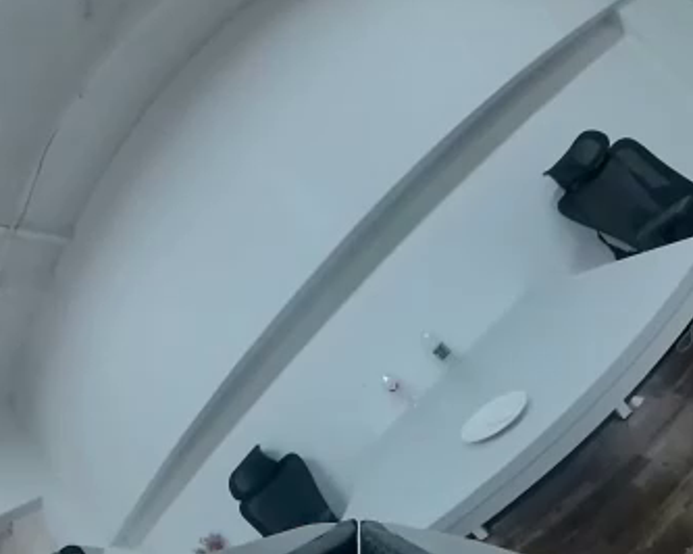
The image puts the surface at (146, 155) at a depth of 1.74m.
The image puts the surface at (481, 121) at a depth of 1.45m.
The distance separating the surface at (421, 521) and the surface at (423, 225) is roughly 1.25m.
